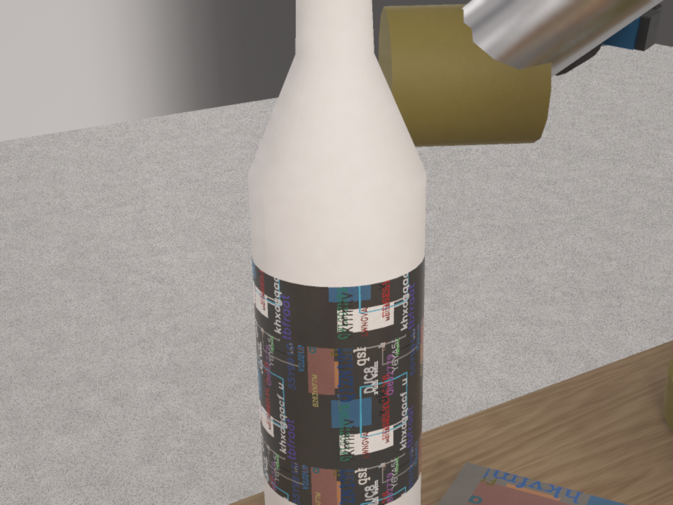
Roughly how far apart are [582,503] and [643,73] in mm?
5292

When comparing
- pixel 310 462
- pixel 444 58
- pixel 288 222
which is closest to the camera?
pixel 288 222

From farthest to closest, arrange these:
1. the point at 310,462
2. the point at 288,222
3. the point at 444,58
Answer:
the point at 444,58 > the point at 310,462 > the point at 288,222

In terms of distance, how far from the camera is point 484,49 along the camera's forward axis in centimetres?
55.5

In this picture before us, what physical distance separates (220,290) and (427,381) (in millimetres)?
777

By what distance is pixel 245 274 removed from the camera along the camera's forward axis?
3.015 meters

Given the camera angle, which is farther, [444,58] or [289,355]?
[444,58]

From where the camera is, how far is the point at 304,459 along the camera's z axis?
44.3cm

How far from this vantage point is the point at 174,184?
3826mm

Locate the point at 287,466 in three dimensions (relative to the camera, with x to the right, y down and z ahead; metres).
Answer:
(-0.022, 0.095, 0.450)

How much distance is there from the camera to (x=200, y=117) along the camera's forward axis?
15.573 feet

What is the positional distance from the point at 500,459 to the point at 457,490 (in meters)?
0.053

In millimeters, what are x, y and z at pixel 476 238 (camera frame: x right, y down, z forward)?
(453, -47, 3257)

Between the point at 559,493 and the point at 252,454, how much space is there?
167.7 centimetres

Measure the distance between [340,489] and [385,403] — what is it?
0.045 meters

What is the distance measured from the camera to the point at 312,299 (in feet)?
1.349

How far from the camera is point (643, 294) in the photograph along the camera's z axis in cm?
283.8

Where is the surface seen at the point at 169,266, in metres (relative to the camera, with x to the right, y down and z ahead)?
(-0.512, 0.042, 3.085)

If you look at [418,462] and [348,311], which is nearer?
[348,311]

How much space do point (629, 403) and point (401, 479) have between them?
21.2 cm

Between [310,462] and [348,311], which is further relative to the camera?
[310,462]

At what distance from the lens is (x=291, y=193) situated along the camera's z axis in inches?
15.68

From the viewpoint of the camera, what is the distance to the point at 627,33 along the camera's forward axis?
73.9 cm
